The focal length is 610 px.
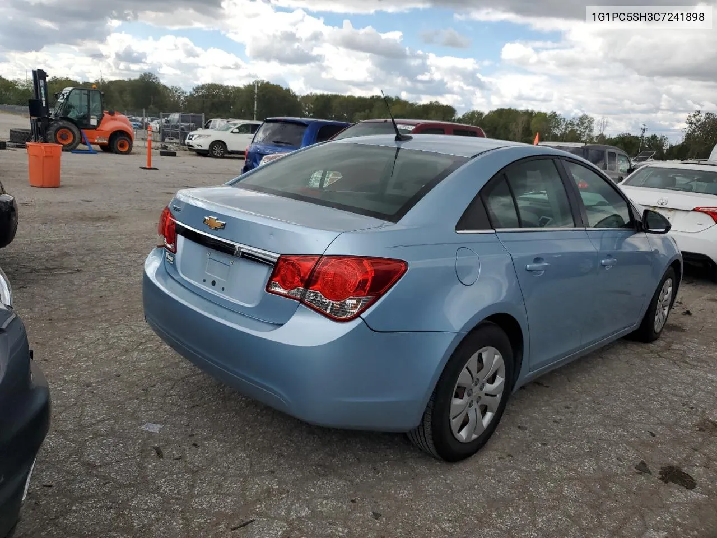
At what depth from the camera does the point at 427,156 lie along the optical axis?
3355 mm

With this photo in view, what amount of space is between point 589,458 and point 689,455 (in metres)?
0.61

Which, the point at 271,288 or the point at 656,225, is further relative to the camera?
the point at 656,225

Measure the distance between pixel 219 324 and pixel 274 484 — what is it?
30.5 inches

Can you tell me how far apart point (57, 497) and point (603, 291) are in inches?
129

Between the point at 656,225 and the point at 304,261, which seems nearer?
the point at 304,261

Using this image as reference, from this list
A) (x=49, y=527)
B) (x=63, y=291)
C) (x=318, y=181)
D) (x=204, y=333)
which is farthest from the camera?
(x=63, y=291)

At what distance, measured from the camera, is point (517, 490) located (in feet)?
9.38

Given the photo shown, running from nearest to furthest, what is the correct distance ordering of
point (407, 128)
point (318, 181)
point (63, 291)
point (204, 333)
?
point (204, 333)
point (318, 181)
point (63, 291)
point (407, 128)

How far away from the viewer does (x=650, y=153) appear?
54.2 metres

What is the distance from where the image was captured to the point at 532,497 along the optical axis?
2814 mm

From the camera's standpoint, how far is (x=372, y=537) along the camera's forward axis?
2.45 m

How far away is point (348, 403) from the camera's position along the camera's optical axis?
2.54m

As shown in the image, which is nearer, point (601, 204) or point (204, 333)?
point (204, 333)

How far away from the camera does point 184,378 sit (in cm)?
376

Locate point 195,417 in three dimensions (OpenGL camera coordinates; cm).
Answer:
(-89, -81, -330)

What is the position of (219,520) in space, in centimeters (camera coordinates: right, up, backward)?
(-57, -103, -248)

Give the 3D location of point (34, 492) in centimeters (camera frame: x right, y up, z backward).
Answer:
(-137, -95, -256)

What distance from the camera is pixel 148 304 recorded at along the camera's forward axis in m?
3.26

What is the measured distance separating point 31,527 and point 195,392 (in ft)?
4.26

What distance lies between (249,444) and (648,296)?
332 cm

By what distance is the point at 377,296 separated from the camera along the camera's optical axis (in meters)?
2.49

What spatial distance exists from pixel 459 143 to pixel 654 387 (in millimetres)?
2248
